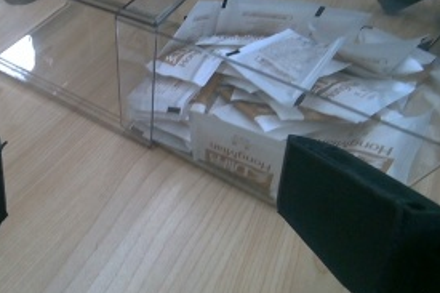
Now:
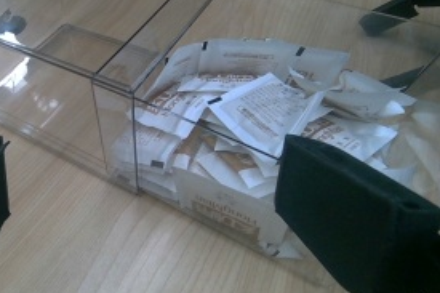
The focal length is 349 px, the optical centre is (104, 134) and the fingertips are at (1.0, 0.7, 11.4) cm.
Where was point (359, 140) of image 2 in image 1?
[376, 92]
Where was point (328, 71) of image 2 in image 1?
[347, 31]
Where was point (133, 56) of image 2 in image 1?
out of view
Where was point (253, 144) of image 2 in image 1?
[271, 90]
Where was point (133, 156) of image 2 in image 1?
[150, 104]
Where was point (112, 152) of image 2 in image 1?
[128, 102]
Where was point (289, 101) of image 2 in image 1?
[308, 51]
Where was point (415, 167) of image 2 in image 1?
[431, 117]
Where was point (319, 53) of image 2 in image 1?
[338, 14]
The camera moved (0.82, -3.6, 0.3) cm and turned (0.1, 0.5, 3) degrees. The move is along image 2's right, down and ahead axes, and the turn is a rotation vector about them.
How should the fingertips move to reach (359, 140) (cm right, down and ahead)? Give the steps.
In image 1: (376, 92)
Lens distortion: small
Corrected for the turn = (376, 92) rotated by (-0.1, -0.5, -3) degrees = (369, 79)
Shift in y = 79 - 140 = -61 px
Pixels from centre = 79 - 134 = -55 px
Depth = (focal length * move down - pixels from centre * move ahead) / shift = (349 * (-3.6) - (-55) * 0.3) / (-61) = (-1256.4 - (-16.5)) / (-61) = -1239.9 / (-61) = 20.3 cm
Right of the camera ~ 15.0 cm
Down from the camera ~ 0.3 cm
Offset = (right, down, depth) - fingertips = (15.0, 0.3, 20.3) - (1.0, 0.7, 11.4) = (14.0, -0.4, 8.9) cm
Between the fingers? no
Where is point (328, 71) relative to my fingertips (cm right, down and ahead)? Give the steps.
In image 1: (347, 31)
Lens distortion: small
Corrected for the turn = (347, 31) rotated by (-0.1, -0.5, -3) degrees = (337, 20)
Shift in y = 20 - 71 = -51 px
Pixels from centre = 20 - 134 = -114 px
Depth = (focal length * move down - pixels from centre * move ahead) / shift = (349 * (-3.6) - (-114) * 0.3) / (-51) = (-1256.4 - (-34.2)) / (-51) = -1222.2 / (-51) = 24.0 cm
Right of the camera ~ 15.6 cm
Down from the camera ~ -4.4 cm
Offset = (right, down, depth) - fingertips = (15.6, -4.4, 24.0) - (1.0, 0.7, 11.4) = (14.6, -5.1, 12.6) cm
Between the fingers? no
